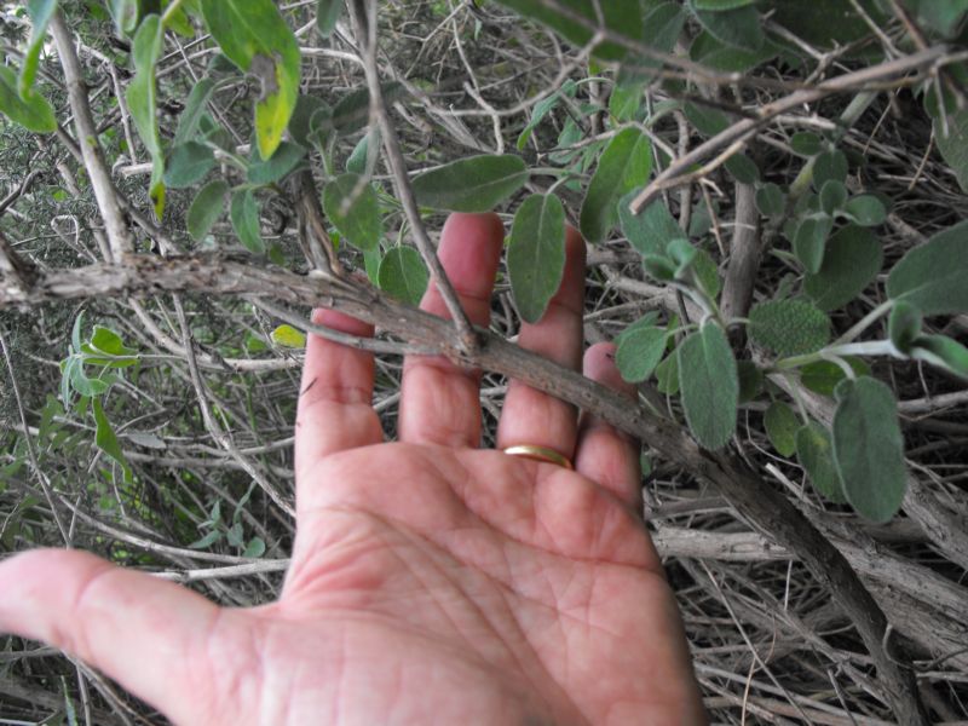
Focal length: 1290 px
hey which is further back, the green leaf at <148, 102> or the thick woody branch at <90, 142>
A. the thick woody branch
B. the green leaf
A. the thick woody branch
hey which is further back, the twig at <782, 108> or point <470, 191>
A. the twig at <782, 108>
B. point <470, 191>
B. point <470, 191>
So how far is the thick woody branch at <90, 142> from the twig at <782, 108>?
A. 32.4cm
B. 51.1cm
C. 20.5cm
C. 20.5cm
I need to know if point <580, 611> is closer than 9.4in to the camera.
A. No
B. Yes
A. No
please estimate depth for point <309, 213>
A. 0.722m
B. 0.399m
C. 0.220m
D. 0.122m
B. 0.399m
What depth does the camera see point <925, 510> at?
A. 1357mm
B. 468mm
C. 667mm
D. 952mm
B. 468mm
